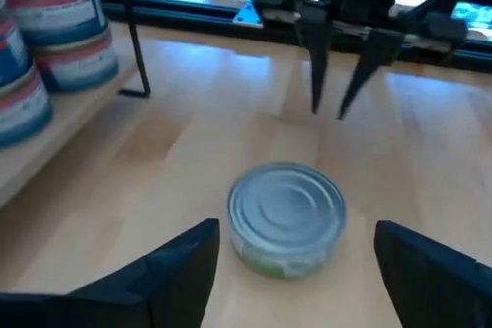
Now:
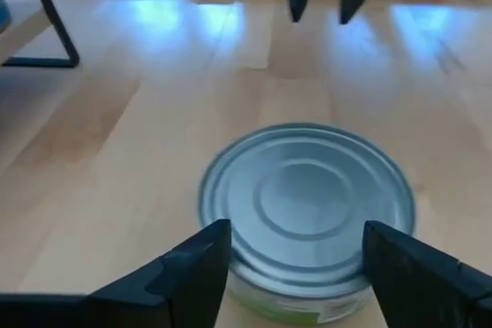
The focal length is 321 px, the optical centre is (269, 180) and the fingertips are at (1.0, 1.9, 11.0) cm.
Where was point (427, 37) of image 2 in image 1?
[402, 101]
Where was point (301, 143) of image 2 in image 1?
[291, 175]
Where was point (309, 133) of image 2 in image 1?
[297, 169]
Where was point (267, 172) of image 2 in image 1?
[268, 189]
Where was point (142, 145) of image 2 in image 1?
[191, 160]
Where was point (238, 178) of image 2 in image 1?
[250, 191]
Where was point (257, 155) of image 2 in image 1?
[263, 179]
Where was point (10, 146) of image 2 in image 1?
[107, 149]
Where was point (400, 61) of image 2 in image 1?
[378, 119]
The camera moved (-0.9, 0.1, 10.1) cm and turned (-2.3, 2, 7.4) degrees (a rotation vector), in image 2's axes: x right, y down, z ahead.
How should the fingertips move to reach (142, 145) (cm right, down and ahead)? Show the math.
Same point in image 1: (191, 160)
Lens distortion: small
With the camera's turn undone = (191, 160) rotated by (2.3, -2, -7.4) degrees = (176, 158)
Disparity in x = 176 − 142 = 34 px
Pixels from centre = 176 − 269 = -93 px
Depth = (focal length × move right − pixels from centre × move ahead) / disparity = (321 × (-0.9) − (-93) × 10.1) / 34 = (-288.9 − (-939.3)) / 34 = 650.4 / 34 = 19.1 cm
Right of the camera = (x − centre x) × depth / focal length = (142 − 269) × 19.1 / 321 = -7.6 cm
Down from the camera = (y − centre y) × depth / focal length = (145 − 180) × 19.1 / 321 = -2.1 cm
From the fingertips = (right, down, depth) − fingertips = (-7.6, -2.1, 19.1) − (1.0, 1.9, 11.0) = (-8.6, -4.0, 8.1) cm
Between the fingers? no
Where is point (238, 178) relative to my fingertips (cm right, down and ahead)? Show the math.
Same point in image 1: (250, 191)
Lens distortion: small
With the camera's turn undone = (250, 191) rotated by (2.3, -2, -7.4) degrees = (240, 181)
Disparity in y = 181 − 178 = 3 px, too small to triangulate
Depth ≈ 13.0 cm
Right of the camera = (x − centre x) × depth / focal length = (238 − 269) × 13.0 / 321 = -1.3 cm
Down from the camera = (y − centre y) × depth / focal length = (178 − 180) × 13.0 / 321 = -0.1 cm
From the fingertips = (right, down, depth) − fingertips = (-1.3, -0.1, 13.0) − (1.0, 1.9, 11.0) = (-2.3, -2.0, 2.0) cm
Between the fingers? no
